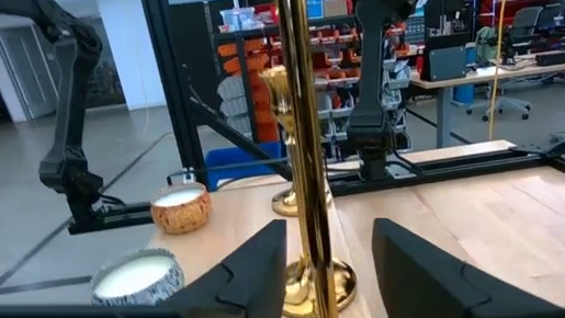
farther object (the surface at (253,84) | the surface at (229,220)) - the surface at (253,84)
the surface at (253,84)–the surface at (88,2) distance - 11.9 ft
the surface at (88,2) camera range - 16.3 ft
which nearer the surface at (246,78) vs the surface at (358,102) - the surface at (358,102)
